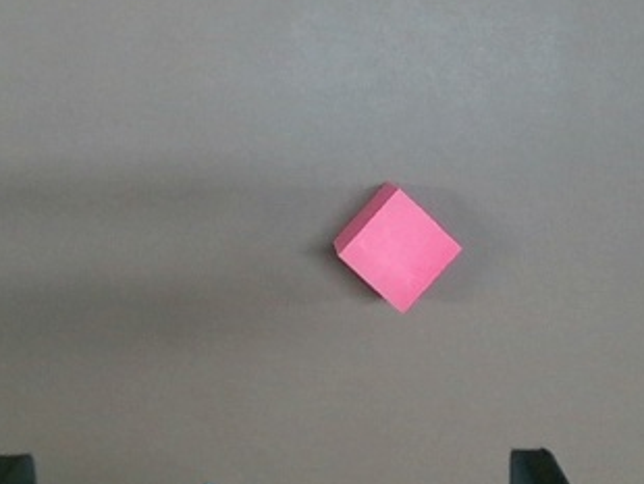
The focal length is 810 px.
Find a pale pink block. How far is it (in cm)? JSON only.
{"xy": [395, 248], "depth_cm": 52.8}
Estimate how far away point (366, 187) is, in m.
0.582
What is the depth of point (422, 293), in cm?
58.9
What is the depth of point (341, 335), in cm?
58.7
